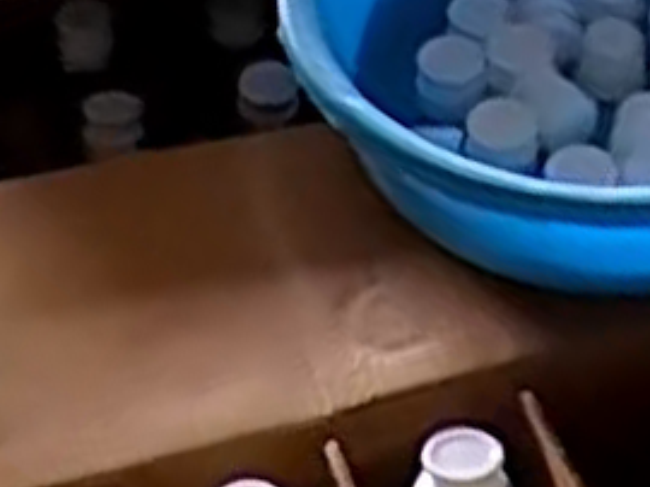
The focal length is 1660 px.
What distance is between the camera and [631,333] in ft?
2.978

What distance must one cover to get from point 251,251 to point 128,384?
11.7 centimetres

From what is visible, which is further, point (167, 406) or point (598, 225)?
point (167, 406)

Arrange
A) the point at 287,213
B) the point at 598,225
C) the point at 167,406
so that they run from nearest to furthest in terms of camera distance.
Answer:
1. the point at 598,225
2. the point at 167,406
3. the point at 287,213

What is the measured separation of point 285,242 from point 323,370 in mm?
109

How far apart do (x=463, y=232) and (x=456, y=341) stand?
0.063m

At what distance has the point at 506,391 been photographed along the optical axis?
0.906m

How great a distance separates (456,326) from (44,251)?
0.245 metres

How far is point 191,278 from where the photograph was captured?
0.977 meters

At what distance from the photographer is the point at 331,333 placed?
3.096 feet

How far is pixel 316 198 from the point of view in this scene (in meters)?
1.040

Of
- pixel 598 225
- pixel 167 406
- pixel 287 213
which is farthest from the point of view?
pixel 287 213

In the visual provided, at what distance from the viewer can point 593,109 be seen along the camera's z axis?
3.313ft

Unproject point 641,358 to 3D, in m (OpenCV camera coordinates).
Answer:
(0.173, 0.063, 0.899)

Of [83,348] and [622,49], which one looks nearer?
[83,348]

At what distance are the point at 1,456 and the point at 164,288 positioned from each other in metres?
0.138

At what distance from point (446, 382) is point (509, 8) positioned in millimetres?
279

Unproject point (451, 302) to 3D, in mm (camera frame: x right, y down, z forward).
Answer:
(72, 34, 942)

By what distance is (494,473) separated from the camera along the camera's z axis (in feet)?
2.820

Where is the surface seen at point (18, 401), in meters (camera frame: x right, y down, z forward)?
(-0.170, 0.088, 0.928)

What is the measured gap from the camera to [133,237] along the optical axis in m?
0.984

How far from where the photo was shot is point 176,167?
3.364 ft
